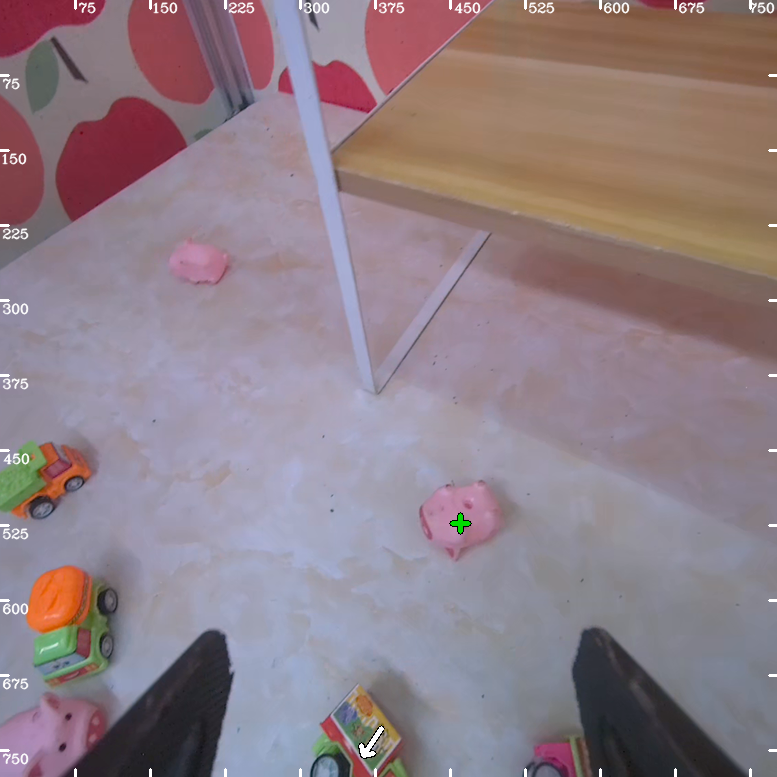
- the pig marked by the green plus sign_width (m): 0.045
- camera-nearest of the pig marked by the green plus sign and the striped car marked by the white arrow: striped car
